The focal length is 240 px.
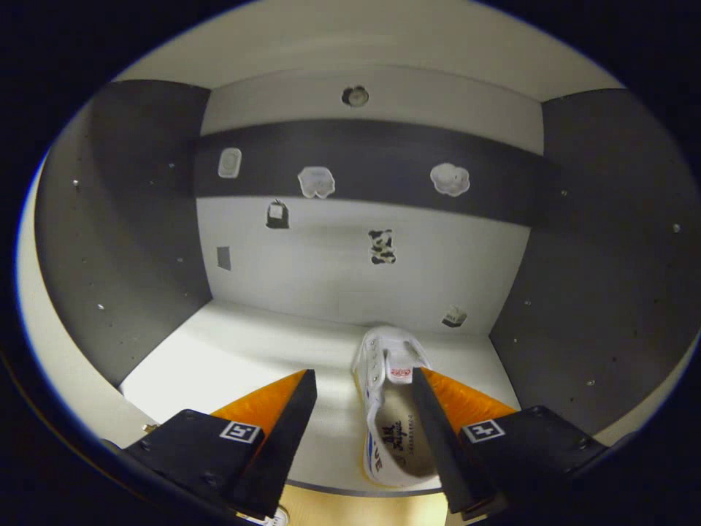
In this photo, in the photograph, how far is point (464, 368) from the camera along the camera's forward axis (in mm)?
255

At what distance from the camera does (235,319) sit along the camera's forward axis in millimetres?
331

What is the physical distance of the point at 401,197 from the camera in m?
0.264

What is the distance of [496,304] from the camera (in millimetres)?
297

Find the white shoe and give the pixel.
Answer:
(392, 408)

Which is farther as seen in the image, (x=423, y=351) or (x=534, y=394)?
(x=423, y=351)

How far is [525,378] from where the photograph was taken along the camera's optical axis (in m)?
0.187

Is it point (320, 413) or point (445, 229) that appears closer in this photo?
point (320, 413)

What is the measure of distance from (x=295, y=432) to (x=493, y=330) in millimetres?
340

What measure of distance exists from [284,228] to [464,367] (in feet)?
1.069

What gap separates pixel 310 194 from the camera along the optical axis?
0.913ft

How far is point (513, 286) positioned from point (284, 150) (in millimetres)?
381

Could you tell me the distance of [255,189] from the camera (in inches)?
11.21

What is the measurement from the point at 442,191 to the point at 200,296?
1.375 feet

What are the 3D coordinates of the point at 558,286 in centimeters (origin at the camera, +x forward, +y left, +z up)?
(17.5, -22.5, -2.7)

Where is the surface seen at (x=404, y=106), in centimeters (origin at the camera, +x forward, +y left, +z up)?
(21.4, -6.2, 21.6)

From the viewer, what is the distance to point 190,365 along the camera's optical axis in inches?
8.66

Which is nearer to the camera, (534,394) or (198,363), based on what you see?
(534,394)
